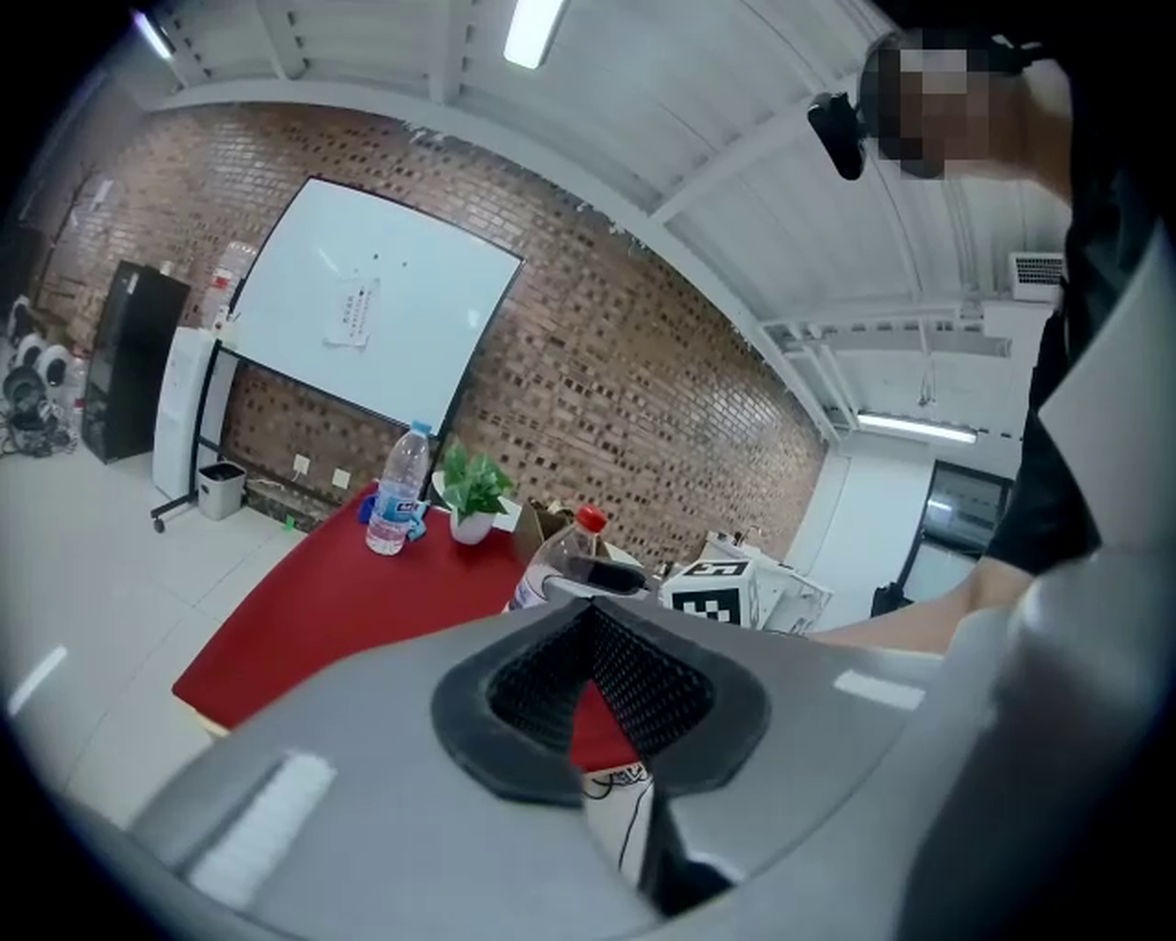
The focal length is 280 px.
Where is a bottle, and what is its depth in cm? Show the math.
Position in the image: (574, 544)
Edges: (539, 550), (580, 575)
Apparent span = sqrt((580 - 539)^2 + (575 - 550)^2) = 48 px
Actual span: about 5.0 cm
Distance = focal length * actual span / apparent span = 280 * 5.0 / 48 = 29.2 cm
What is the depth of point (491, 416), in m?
1.491
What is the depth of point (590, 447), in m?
1.767
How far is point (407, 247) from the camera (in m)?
0.887
